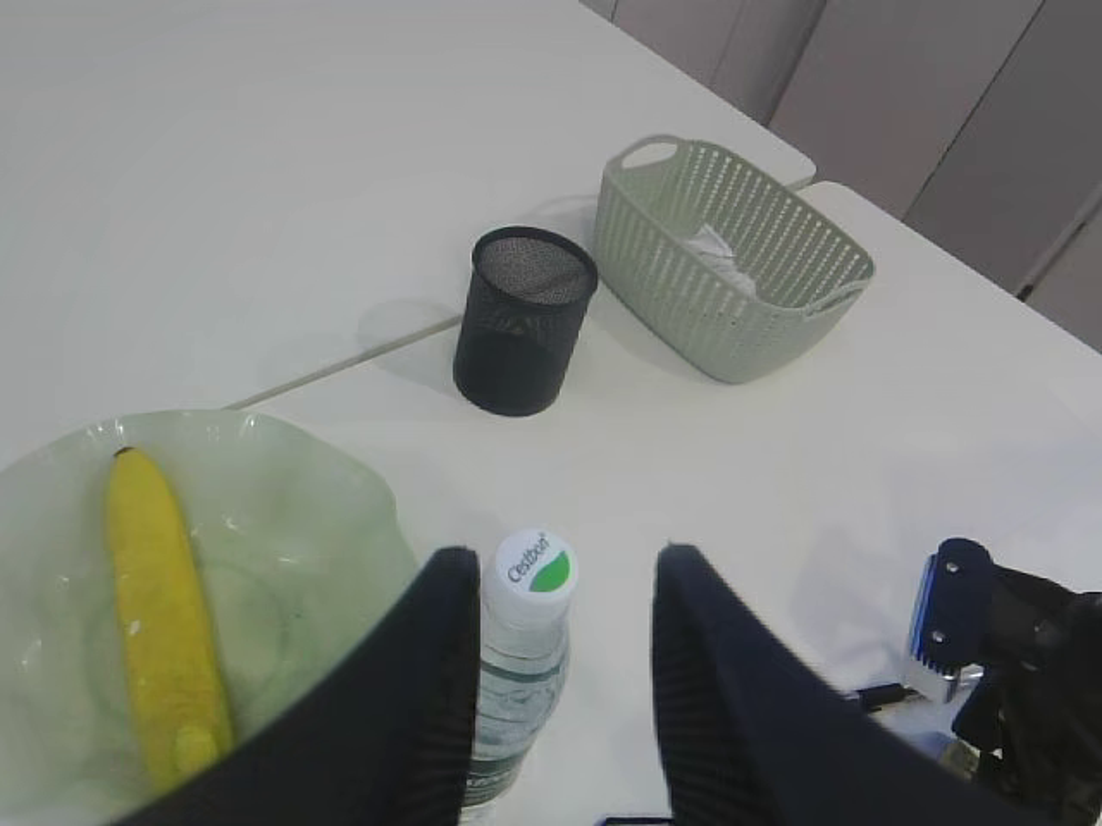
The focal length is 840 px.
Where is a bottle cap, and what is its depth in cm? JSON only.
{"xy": [529, 577], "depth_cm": 29.1}
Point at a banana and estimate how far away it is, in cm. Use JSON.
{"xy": [174, 680], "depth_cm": 37.3}
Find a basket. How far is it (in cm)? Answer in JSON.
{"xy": [810, 271], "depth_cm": 71.3}
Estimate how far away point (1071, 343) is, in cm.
83.0
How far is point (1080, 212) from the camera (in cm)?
172.2
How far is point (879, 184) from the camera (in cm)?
205.6
